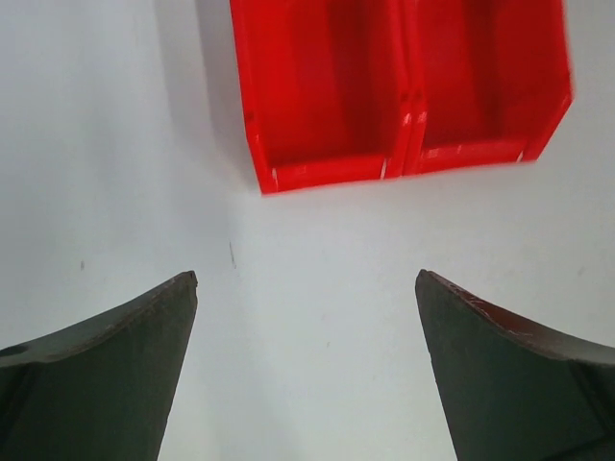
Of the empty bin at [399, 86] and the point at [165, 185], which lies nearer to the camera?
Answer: The empty bin at [399, 86]
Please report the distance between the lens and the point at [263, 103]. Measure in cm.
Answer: Around 33.9 cm
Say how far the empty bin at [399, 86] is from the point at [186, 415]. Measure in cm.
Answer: Around 35.0 cm
